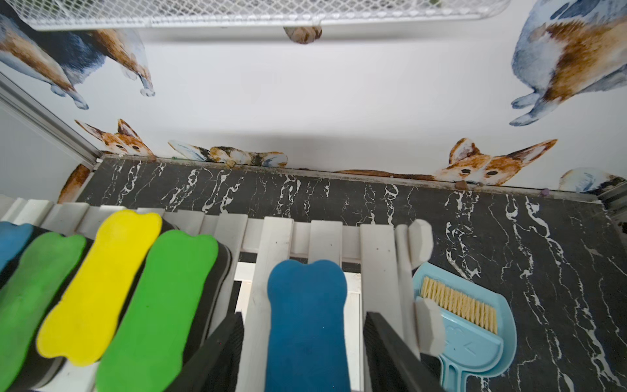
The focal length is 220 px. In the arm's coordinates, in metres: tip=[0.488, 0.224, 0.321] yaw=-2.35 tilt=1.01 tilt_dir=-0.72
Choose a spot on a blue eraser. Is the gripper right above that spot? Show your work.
Blue eraser: pixel (305, 291)
Going straight down, the gripper lands at: (305, 324)
Gap right in the image ≈ 0.000 m
Gap up in the image ≈ 0.013 m
Image right, in the arm's axes = (cos(yaw), sin(yaw)) = (cos(-2.35), sin(-2.35)) = (-0.703, -0.711)
Image up, in the arm's axes = (-sin(yaw), cos(yaw)) = (0.711, -0.703)
Move = gap right · image right + gap up · image up = 0.000 · (-0.703, -0.711) + 0.013 · (0.711, -0.703) = (0.009, -0.009) m
Target = tip + move = (0.488, 0.224) + (0.009, -0.009) = (0.497, 0.215) m
Distance to move = √(0.009² + (-0.009)²) = 0.013 m
Lined up (within 0.02 m)? 0.013 < 0.02, so yes
